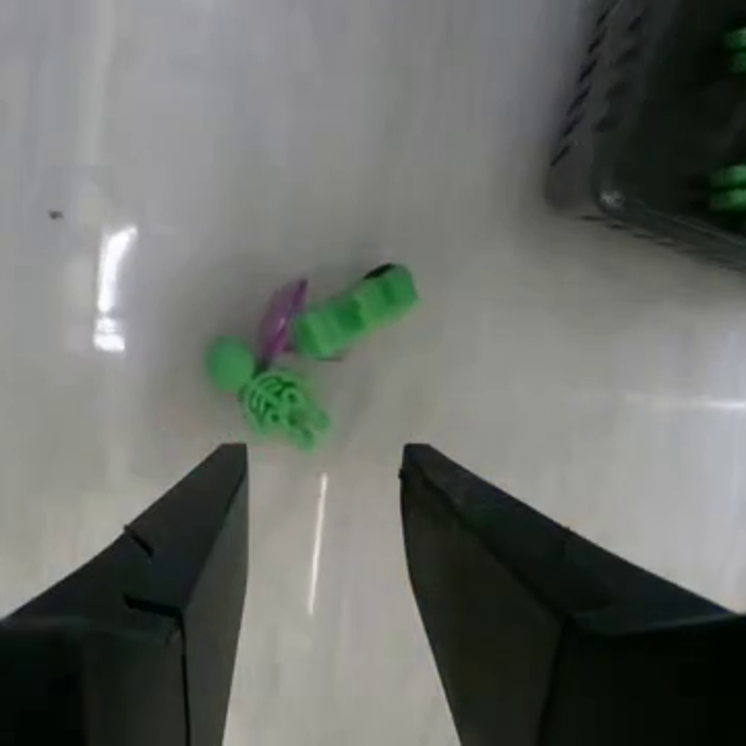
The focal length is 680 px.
In the wrist camera image, what side-to-side and up-down translation aligns the tool tip with the green trinket at (311,340) in centimetres? Answer in JSON. Count left and up as positive. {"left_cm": 0.3, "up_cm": 0.8}
Determine the axial distance between the fingertips and the green trinket at (311,340). Use centimetres. Answer in JSON. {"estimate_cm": 4.8}
